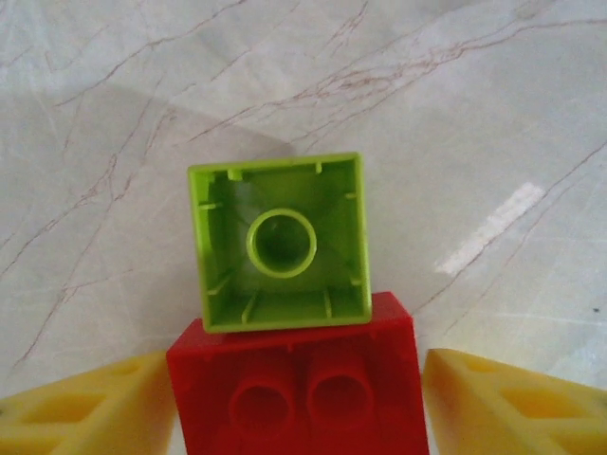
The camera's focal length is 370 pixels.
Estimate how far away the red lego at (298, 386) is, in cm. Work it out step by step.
Actual span ≈ 4.8 cm
Opposite edges: (176, 402), (418, 372)
Span in the image = √((418 − 176)² + (402 − 372)²) = 244 px
Distance from the camera = focal length × actual span ÷ span in the image = 370 × 4.8 ÷ 244 = 7.3 cm
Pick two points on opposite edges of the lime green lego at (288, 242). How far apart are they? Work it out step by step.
Actual span ≈ 3.1 cm
Opposite edges: (196, 250), (365, 237)
Span in the image = √((365 − 196)² + (250 − 237)²) = 169 px
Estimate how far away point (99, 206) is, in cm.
9.2
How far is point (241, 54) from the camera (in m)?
0.087
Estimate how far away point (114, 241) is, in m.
0.093
